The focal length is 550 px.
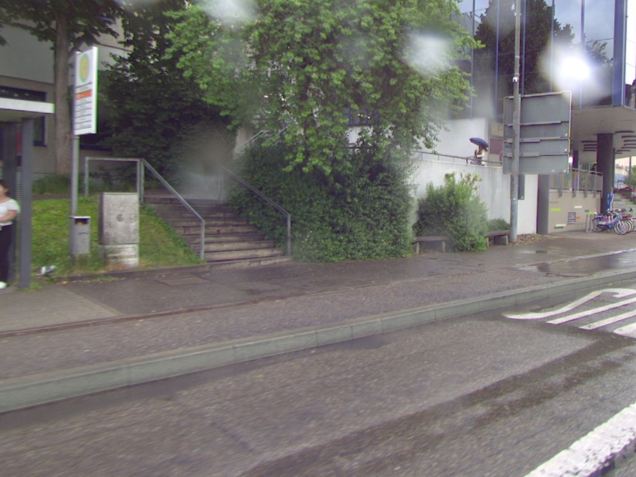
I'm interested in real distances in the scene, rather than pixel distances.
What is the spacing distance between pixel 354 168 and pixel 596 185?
19.4 metres

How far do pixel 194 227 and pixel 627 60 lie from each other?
17.4 meters

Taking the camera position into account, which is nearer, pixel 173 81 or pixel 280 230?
pixel 280 230

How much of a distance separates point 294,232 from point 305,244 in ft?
1.10

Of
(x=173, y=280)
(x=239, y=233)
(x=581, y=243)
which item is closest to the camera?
(x=173, y=280)

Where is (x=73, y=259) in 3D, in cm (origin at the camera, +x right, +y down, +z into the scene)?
(-395, 32, 928)

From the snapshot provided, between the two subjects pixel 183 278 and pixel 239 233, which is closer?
pixel 183 278

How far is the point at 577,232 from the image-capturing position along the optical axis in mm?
23555

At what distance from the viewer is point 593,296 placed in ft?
29.5

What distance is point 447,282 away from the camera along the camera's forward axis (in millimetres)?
9651

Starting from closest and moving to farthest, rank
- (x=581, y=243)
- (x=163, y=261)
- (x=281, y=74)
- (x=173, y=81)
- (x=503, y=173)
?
(x=163, y=261)
(x=281, y=74)
(x=173, y=81)
(x=581, y=243)
(x=503, y=173)

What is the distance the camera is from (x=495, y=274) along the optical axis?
422 inches

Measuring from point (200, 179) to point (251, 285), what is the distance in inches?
400

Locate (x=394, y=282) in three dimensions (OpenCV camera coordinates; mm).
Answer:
(1366, 747, 9768)

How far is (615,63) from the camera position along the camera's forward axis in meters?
19.9

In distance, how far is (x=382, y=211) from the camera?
44.6 feet

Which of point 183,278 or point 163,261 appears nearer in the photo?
point 183,278

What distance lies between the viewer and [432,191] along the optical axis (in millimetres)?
16771

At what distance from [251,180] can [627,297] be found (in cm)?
832

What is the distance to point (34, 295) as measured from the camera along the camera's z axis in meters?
7.88

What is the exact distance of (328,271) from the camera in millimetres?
10893

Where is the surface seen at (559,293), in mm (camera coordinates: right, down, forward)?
(4165, 910, 9398)

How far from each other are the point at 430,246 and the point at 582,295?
7.13 m
